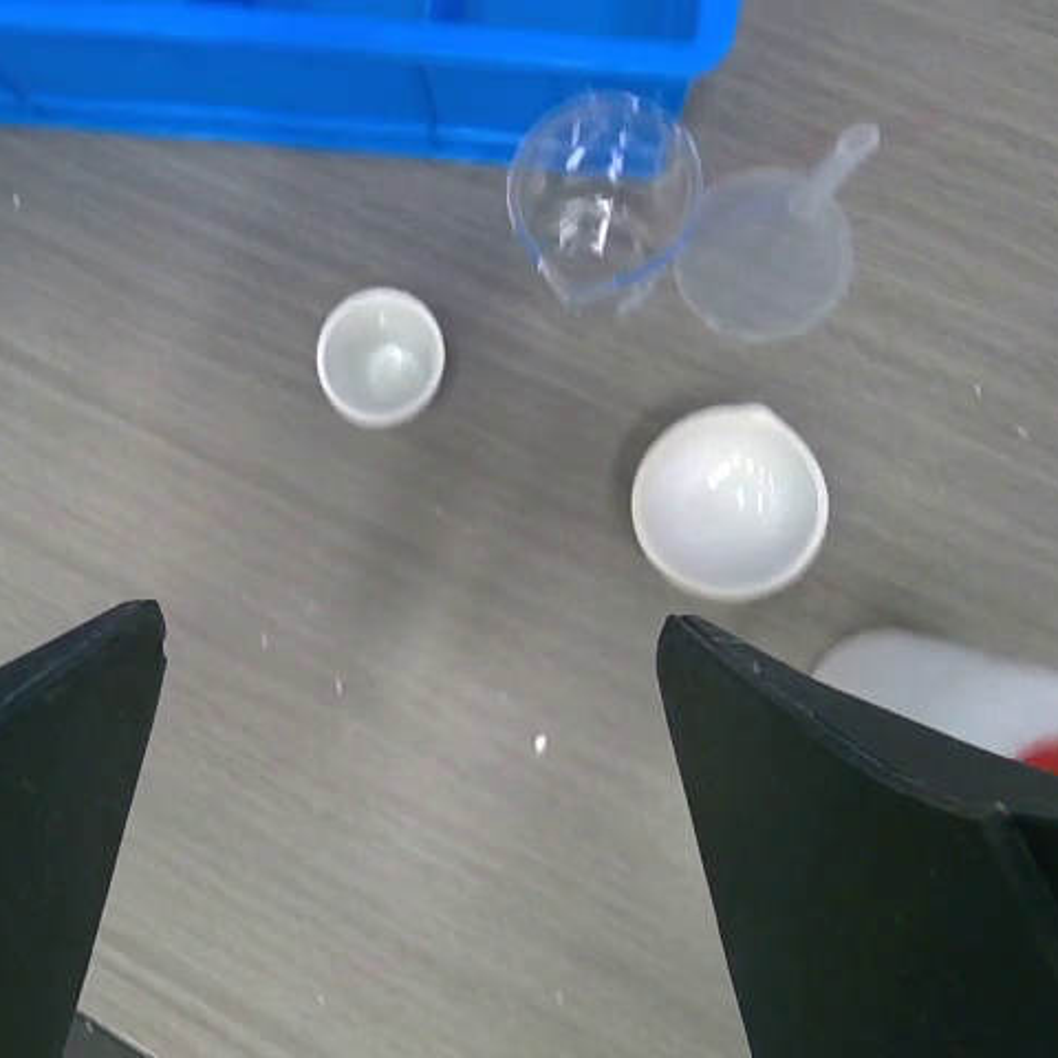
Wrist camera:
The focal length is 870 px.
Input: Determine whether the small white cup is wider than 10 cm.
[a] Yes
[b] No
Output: b
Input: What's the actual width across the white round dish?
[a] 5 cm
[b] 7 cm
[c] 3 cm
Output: b
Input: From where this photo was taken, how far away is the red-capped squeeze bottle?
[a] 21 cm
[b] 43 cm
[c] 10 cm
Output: a
